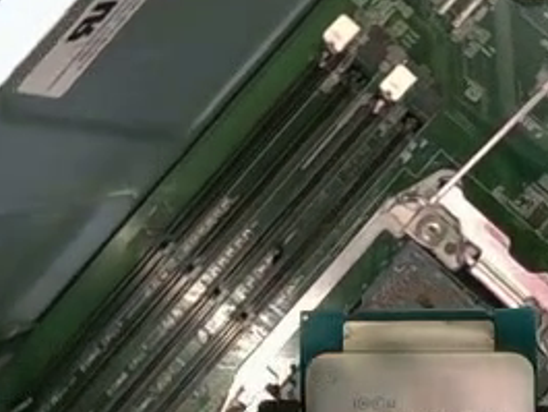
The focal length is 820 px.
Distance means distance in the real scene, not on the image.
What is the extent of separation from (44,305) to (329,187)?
0.09 metres

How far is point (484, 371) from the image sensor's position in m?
0.15

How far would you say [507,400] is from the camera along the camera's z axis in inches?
5.99

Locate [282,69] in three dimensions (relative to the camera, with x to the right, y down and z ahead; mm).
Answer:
(3, -40, 238)

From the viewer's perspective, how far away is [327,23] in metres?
0.24

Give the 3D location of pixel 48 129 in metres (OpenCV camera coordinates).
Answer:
(-0.040, -0.014, 0.151)

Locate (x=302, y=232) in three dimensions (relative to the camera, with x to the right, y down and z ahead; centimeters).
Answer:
(0.9, 0.7, 24.0)

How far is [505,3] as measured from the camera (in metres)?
0.23

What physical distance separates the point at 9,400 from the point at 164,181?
0.08m

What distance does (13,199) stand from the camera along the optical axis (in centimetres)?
16.5

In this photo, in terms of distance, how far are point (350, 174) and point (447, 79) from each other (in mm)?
39

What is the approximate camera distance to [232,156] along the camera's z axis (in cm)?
23.8

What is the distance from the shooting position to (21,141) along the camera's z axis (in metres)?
0.14

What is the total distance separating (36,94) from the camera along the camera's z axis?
0.442ft

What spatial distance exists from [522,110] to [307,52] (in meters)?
0.06

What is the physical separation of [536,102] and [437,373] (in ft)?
0.35

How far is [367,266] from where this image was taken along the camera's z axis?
0.24 meters

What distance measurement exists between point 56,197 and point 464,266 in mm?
112
